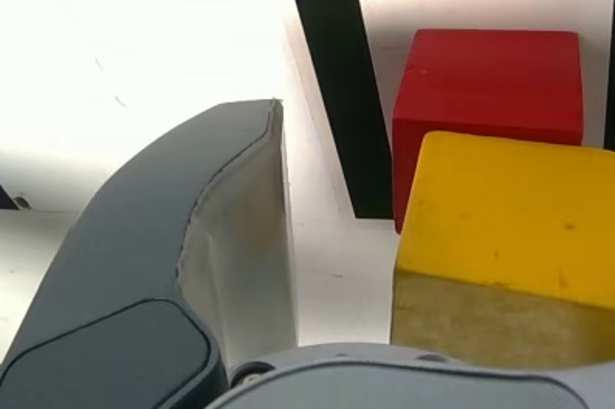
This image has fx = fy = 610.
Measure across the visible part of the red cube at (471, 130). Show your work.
Physical size ≈ 3.9 cm
Endpoints: (392, 130), (581, 130)
Apparent size = 581 − 392 = 189 px
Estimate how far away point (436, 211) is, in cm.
11.8
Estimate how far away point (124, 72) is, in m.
0.21
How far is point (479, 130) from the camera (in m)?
0.13
